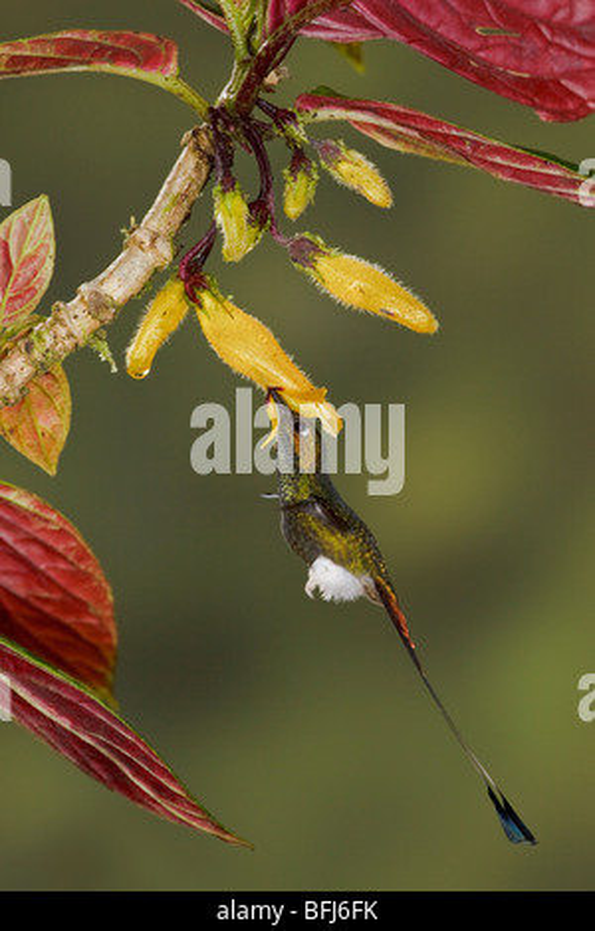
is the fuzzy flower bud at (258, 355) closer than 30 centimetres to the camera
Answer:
no
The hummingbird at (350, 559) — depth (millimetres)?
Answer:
~416 millimetres
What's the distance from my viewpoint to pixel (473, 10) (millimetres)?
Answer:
~378 millimetres
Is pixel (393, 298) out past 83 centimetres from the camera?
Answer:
no
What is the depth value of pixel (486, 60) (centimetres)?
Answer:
~38.4 centimetres
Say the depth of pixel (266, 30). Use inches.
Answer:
~16.0 inches
